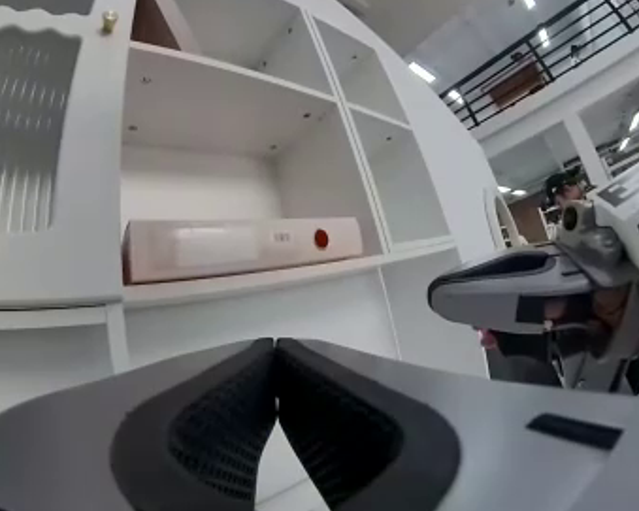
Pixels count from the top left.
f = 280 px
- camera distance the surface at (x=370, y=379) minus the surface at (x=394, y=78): -1.3 meters
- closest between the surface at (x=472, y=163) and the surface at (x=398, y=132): the surface at (x=398, y=132)
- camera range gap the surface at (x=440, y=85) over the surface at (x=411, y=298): 4.6 meters
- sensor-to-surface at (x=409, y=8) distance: 3.8 meters
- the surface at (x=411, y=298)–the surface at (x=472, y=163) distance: 1.5 meters
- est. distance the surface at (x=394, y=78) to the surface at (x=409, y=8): 4.3 meters
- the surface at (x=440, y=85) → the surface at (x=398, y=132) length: 6.3 meters
